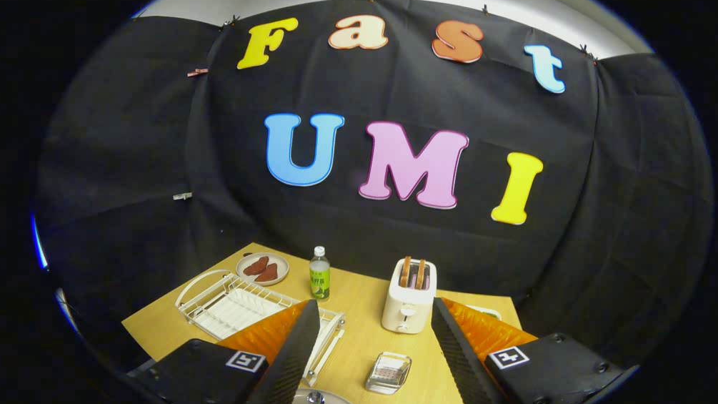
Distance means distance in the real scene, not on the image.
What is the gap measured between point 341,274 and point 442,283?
419mm

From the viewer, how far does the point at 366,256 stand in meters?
0.909

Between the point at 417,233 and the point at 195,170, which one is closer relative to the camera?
the point at 417,233

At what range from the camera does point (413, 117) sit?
753 mm

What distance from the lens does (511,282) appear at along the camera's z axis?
820 millimetres

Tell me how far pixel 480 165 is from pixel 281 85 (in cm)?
86.3

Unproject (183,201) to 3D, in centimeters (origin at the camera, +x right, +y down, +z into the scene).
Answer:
(-89.3, -1.5, 93.8)

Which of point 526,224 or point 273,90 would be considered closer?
point 526,224

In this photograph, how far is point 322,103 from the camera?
0.806 meters

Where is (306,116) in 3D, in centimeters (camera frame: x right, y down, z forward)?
(-20.5, -37.7, 83.1)

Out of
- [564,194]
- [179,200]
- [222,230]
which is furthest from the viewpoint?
[222,230]

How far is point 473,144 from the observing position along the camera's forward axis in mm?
729

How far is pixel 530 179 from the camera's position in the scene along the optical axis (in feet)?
2.310

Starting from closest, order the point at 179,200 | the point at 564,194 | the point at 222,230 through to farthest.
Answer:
the point at 564,194 → the point at 179,200 → the point at 222,230

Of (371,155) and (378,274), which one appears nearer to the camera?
(371,155)

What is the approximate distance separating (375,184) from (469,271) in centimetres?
55.6

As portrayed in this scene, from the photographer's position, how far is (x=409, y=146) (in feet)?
2.556

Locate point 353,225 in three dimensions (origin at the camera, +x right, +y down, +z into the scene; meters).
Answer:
(-0.020, 0.103, 0.888)

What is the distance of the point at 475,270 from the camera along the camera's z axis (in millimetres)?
833

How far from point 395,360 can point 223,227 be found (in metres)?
1.055

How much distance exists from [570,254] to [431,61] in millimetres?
1055

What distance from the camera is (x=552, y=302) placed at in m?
0.667

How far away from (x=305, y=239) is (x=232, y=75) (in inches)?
38.72
